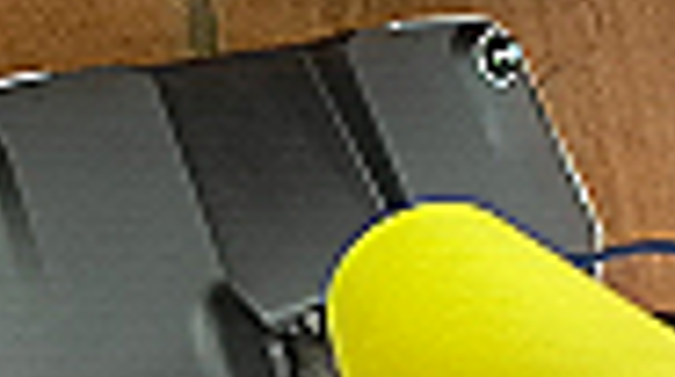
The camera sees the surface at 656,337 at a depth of 12.4 centimetres.
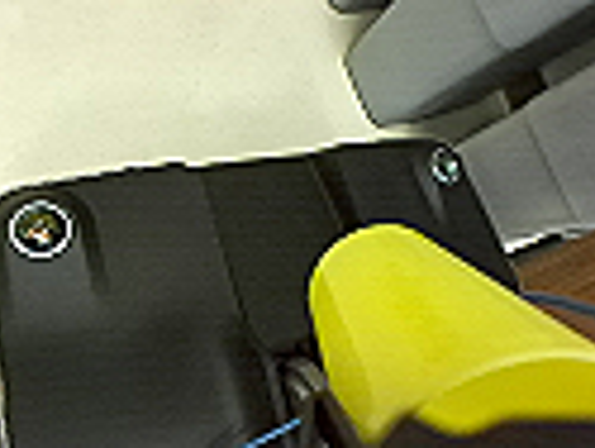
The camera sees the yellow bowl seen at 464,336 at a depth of 13.2 centimetres.
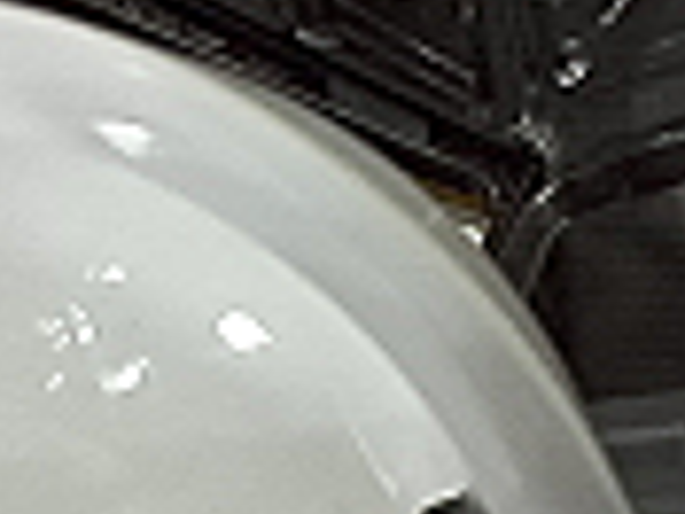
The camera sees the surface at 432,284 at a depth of 9.7 centimetres.
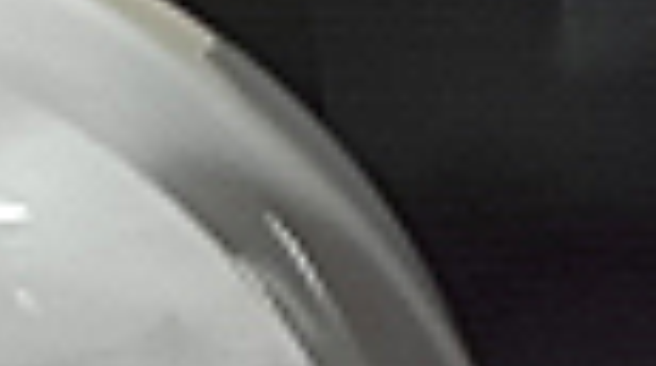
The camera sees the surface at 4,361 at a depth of 17.1 centimetres.
